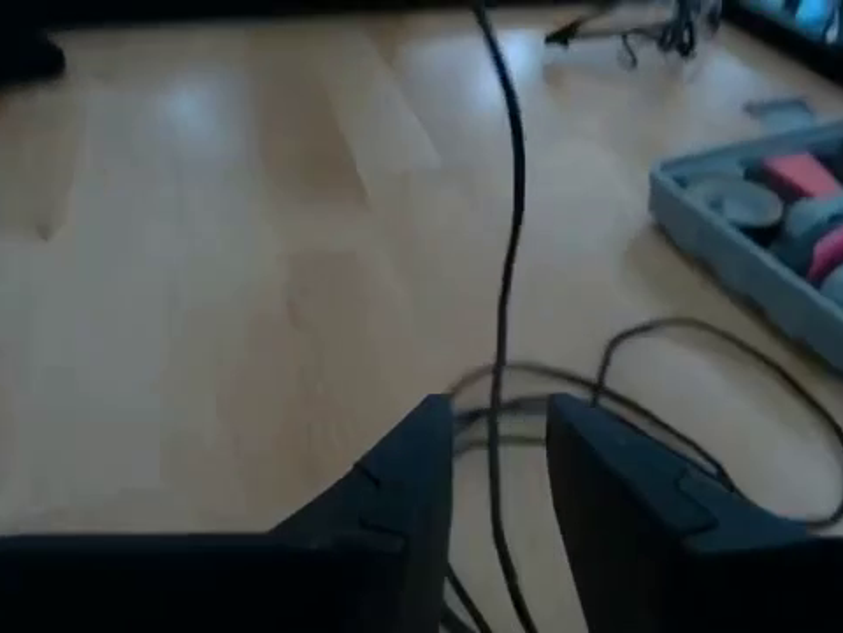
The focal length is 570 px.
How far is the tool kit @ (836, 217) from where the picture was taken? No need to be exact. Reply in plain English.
About 23 cm from the camera.
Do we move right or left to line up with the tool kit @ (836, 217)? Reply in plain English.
I'm going with right.
